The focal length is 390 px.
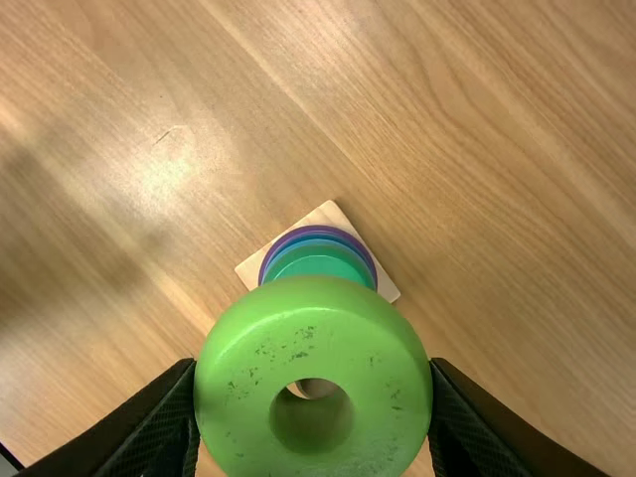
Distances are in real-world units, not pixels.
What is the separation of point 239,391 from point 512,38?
0.308 meters

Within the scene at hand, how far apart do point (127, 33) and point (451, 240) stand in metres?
0.280

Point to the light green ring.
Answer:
[312,333]

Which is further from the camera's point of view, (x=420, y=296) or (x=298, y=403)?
(x=420, y=296)

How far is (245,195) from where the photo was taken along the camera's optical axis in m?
0.283

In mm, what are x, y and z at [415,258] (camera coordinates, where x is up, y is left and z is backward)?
(-14, -77, -285)

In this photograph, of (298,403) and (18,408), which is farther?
(18,408)

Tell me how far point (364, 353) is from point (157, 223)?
246mm

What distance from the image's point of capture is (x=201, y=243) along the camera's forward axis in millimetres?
285

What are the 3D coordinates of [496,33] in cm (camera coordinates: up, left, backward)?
(14.9, -13.3, -27.4)

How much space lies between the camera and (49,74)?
278 mm

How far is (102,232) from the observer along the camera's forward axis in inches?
11.20

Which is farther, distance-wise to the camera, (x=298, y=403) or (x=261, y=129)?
(x=261, y=129)

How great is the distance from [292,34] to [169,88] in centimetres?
9.7

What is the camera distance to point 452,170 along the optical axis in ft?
0.921

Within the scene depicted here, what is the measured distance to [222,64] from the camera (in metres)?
0.277

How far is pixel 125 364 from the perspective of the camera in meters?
0.290

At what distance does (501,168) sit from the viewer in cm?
28.0
